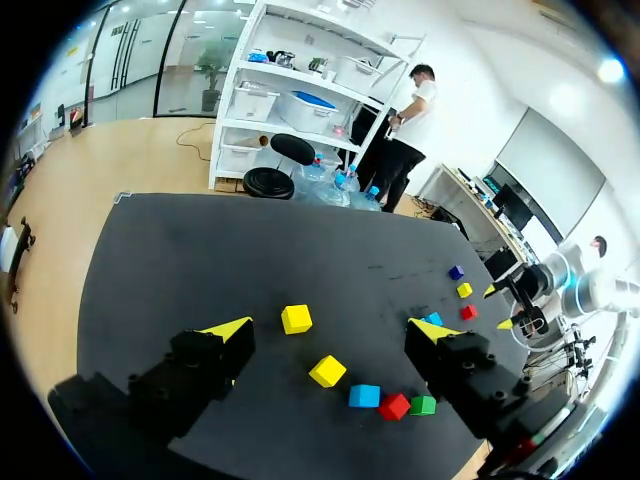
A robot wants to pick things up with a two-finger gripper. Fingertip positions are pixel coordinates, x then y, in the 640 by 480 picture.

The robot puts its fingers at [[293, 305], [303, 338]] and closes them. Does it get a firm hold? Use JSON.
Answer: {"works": true}

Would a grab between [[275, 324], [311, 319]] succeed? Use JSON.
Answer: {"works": true}

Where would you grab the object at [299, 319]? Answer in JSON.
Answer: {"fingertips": [[265, 312], [322, 326]]}

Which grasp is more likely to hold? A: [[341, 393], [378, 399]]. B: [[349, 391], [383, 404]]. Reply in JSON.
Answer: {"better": "A", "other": "blocked"}

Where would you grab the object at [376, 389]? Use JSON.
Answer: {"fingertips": [[352, 370], [367, 423]]}

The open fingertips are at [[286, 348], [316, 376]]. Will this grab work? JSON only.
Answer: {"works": false, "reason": "finger_hits_object"}

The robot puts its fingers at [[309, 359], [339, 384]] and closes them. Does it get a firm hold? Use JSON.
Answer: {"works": true}

